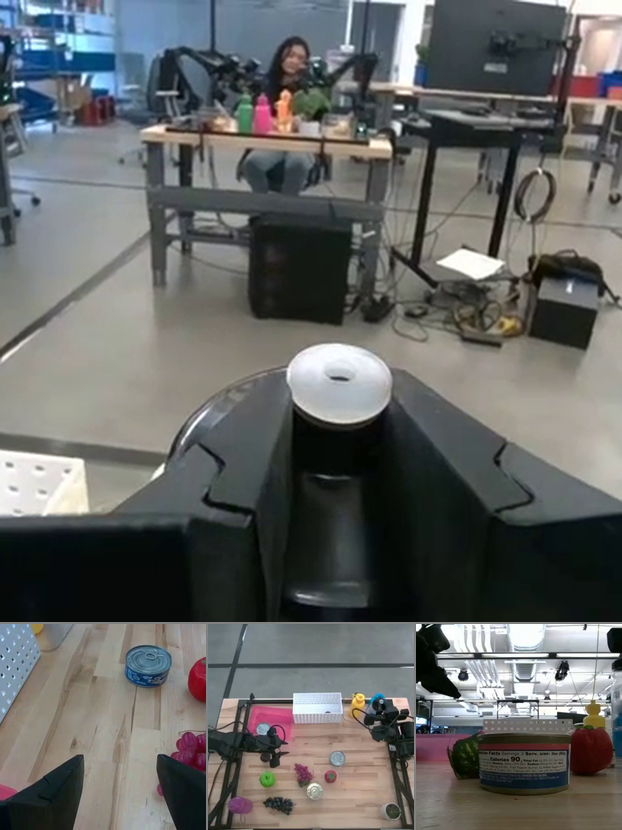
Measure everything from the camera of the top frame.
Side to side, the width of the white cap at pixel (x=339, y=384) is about 2 centimetres.
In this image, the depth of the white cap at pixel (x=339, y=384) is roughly 10 centimetres.
